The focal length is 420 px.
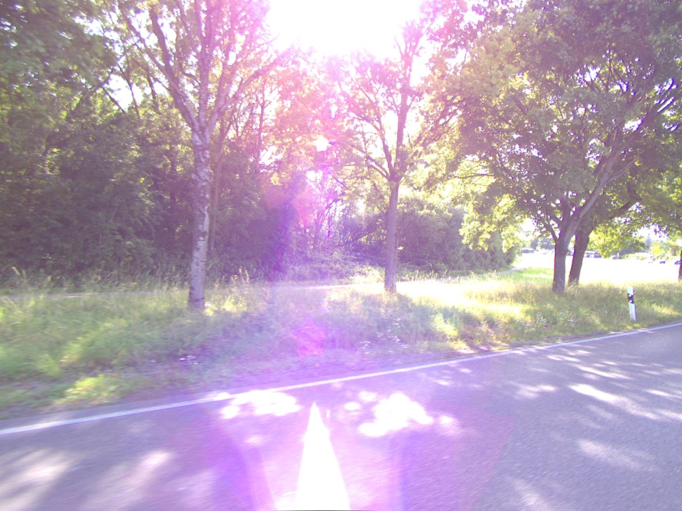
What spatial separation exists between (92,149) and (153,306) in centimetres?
1150

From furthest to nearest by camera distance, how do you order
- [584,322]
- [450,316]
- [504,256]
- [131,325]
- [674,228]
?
[504,256]
[674,228]
[584,322]
[450,316]
[131,325]

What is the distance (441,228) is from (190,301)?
31.6 metres

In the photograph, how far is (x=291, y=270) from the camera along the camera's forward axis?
24.1 m

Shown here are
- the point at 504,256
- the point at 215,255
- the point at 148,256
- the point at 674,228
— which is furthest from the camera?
the point at 504,256

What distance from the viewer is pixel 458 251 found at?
47498 millimetres

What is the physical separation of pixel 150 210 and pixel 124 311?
1501 cm

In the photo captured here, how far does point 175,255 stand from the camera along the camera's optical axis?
19919 millimetres

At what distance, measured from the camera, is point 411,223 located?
125 ft

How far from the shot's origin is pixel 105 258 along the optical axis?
17.0 meters

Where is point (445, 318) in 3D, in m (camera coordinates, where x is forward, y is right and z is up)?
(10.00, 2.45, -1.44)

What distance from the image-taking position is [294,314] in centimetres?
846

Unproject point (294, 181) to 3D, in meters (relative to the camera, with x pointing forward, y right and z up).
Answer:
(23.26, -2.62, 3.94)

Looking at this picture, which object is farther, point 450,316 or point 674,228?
point 674,228

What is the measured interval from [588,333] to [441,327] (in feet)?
11.5

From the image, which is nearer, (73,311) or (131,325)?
(131,325)

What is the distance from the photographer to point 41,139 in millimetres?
15085

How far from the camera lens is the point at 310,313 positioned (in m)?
9.46

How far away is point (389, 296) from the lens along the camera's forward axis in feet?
43.9

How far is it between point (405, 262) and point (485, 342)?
2775 cm

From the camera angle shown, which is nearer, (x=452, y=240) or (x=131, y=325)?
(x=131, y=325)

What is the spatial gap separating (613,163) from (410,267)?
63.0 feet

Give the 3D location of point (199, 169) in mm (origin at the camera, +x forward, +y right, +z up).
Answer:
(9873, -3364, 1958)
